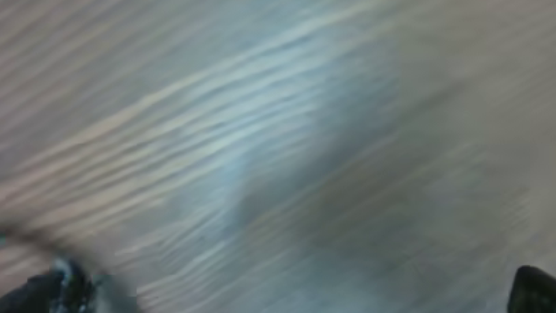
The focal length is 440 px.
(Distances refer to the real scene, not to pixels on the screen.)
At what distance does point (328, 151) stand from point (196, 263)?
94mm

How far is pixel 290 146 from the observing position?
24.0cm

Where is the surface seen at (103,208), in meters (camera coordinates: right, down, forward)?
(-0.095, 0.028, 0.250)

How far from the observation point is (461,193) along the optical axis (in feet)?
0.768

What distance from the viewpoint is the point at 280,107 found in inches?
9.41

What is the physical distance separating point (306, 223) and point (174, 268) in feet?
0.249

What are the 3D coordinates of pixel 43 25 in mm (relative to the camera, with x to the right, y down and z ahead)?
(-129, -72, 247)

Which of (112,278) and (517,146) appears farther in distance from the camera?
(112,278)

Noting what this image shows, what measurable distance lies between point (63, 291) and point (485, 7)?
23.3 cm

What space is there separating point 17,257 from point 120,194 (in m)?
0.067

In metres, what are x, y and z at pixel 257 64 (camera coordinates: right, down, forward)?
(-0.011, -0.050, 0.239)

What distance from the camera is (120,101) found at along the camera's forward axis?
0.246m

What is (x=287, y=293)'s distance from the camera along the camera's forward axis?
24.5 centimetres

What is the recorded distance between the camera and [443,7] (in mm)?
229

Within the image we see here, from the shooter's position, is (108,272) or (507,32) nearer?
(507,32)

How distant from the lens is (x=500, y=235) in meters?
0.234

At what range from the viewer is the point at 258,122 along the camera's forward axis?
0.789 feet

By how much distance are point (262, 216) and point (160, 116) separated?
0.254ft

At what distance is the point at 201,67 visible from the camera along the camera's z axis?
241 mm

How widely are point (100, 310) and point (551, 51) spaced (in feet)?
0.927
